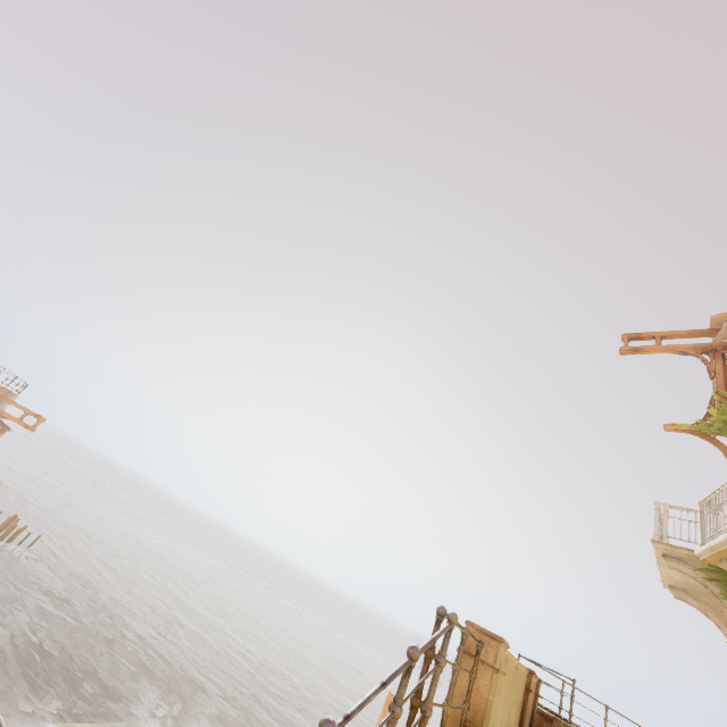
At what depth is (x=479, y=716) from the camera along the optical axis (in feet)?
15.2

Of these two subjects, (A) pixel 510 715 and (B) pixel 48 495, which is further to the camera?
(B) pixel 48 495

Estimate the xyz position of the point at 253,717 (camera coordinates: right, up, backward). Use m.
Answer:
(-7.26, -23.44, -24.08)

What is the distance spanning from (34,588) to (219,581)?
49.8 meters

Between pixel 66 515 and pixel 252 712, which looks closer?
pixel 252 712

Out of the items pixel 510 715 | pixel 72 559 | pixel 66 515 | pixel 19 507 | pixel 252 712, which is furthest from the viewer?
pixel 66 515

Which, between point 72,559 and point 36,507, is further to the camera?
point 36,507

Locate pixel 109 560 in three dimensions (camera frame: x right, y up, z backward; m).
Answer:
(-28.59, -22.20, -40.94)

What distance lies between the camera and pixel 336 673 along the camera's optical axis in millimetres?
48375

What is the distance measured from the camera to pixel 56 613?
23.0 m

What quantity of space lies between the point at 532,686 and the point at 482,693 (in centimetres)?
562

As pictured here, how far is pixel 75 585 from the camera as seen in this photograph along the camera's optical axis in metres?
28.9

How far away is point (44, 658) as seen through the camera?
18141 mm

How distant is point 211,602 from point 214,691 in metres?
27.3

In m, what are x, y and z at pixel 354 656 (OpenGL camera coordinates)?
(-1.62, -55.77, -69.31)

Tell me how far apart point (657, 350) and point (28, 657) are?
3106 cm

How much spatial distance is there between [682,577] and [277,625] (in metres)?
63.0

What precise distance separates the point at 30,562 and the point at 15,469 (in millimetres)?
48745

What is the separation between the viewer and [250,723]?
23.1 metres

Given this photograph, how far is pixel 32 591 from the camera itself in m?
24.1

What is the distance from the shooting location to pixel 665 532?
973cm

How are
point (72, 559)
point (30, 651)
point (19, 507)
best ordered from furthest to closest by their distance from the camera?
point (19, 507) → point (72, 559) → point (30, 651)

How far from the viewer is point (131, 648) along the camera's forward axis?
78.8ft
